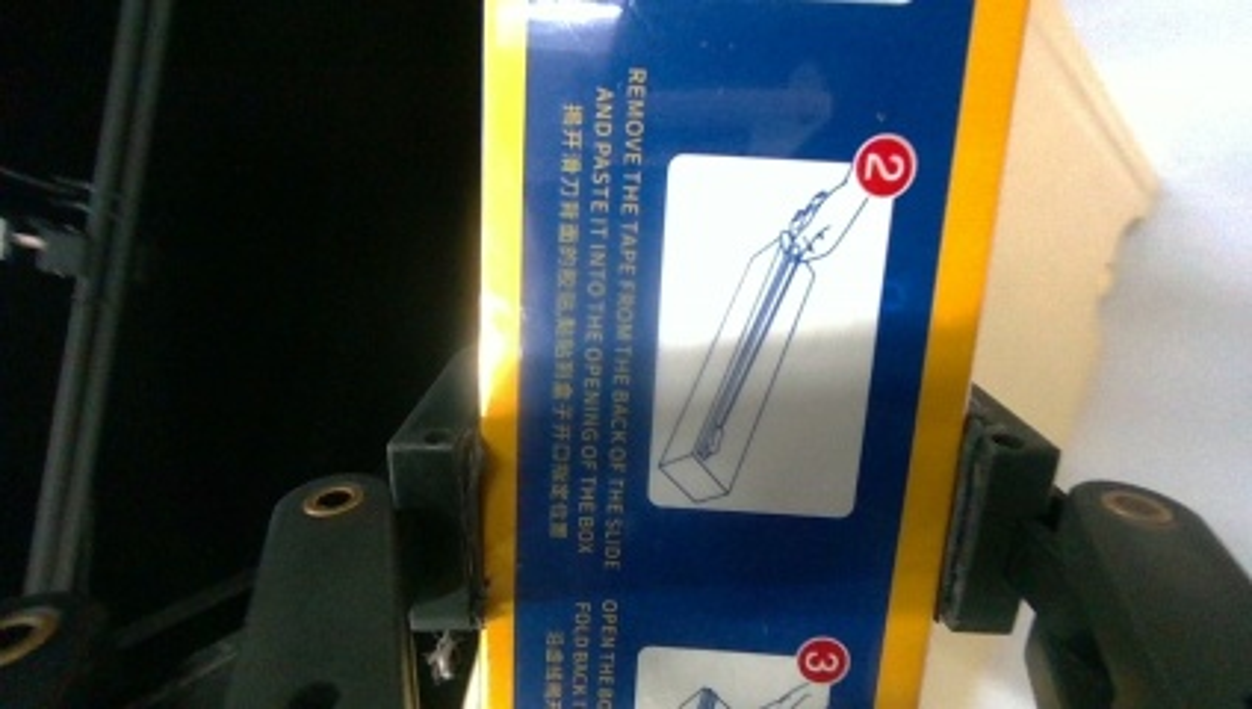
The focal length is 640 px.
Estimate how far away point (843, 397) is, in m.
0.075
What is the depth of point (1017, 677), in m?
0.269
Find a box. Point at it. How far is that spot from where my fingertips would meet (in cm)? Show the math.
Where the fingertips would meet: at (675, 391), depth: about 11.2 cm
Box: at (745, 149), depth: about 7.1 cm
Forward = object depth - fingertip depth = 7.1 - 11.2 = -4.1 cm
Right of the fingertips: about 0.4 cm
Down from the fingertips: about -2.9 cm
Total distance = sqrt(forward^2 + right^2 + down^2) = sqrt((-4.1)^2 + 0.4^2 + (-2.9)^2) = 5.0 cm
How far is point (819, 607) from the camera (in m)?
0.080
